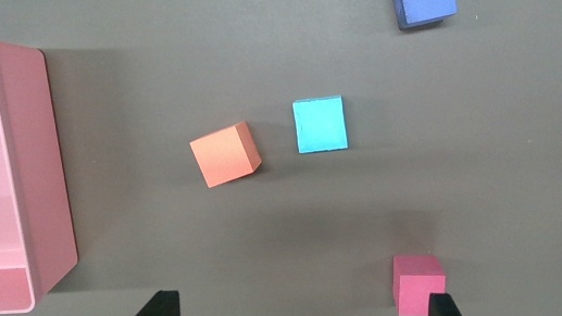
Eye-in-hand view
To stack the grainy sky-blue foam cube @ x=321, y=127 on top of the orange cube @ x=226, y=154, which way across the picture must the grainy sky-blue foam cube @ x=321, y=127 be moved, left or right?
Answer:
Left.
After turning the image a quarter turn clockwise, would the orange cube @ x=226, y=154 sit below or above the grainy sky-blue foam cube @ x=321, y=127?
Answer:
Above.
